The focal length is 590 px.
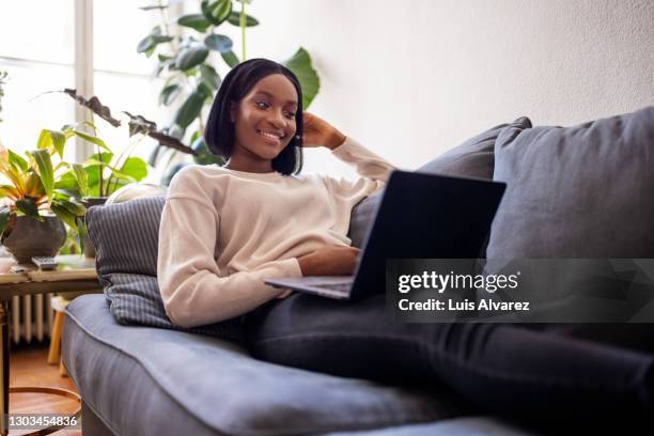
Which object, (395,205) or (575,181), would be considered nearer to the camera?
(395,205)

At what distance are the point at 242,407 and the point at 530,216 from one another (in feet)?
1.99

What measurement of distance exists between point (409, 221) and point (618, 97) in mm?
820

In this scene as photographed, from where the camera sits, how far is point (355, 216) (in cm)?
139

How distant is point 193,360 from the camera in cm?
83

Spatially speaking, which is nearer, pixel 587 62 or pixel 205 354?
pixel 205 354

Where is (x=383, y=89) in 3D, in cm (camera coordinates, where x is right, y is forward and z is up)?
(19, 202, 45)

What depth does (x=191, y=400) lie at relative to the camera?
726 millimetres

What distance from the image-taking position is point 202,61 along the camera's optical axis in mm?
2488

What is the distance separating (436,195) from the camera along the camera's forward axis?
31.3 inches

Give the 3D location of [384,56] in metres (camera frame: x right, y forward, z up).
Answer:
(0.20, 2.01, 0.56)

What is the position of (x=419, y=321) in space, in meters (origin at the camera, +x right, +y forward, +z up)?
(0.12, 0.77, -0.14)

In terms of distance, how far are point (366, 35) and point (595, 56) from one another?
2.99 feet

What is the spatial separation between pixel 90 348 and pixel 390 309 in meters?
0.63

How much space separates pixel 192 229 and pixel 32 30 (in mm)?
2322

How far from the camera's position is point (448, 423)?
26.9 inches

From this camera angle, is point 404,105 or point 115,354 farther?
point 404,105

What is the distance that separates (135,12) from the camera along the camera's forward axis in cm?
317

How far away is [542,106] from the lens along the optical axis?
1.51 m

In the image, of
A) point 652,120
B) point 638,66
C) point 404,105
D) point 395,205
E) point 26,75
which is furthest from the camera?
point 26,75

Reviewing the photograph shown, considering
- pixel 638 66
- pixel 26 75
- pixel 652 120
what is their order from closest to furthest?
pixel 652 120, pixel 638 66, pixel 26 75

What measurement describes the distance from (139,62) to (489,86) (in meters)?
2.20

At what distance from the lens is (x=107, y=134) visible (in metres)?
3.08
